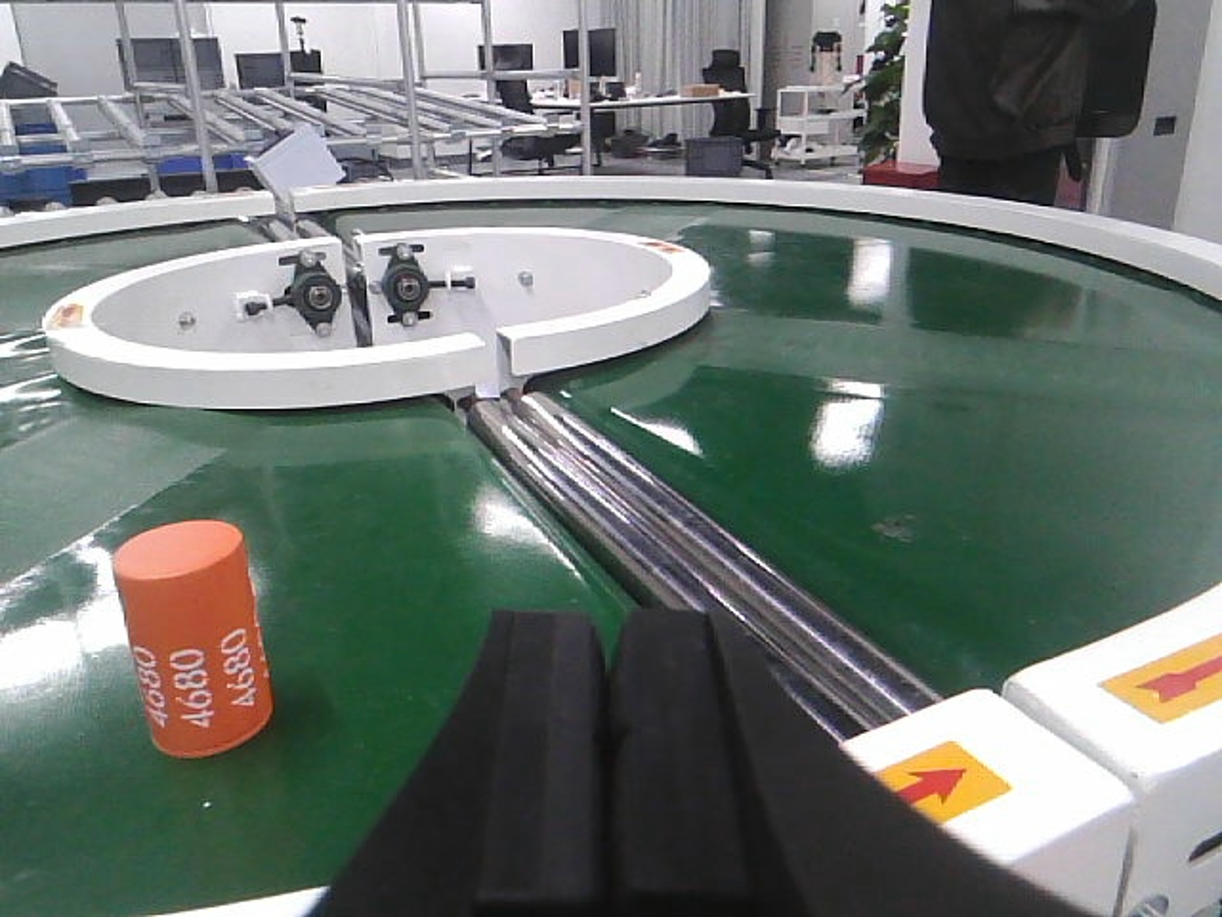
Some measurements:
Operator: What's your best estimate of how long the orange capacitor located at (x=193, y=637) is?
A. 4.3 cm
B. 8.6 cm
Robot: B. 8.6 cm
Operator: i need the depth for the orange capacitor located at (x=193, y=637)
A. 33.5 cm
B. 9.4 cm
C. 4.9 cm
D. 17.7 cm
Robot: A. 33.5 cm
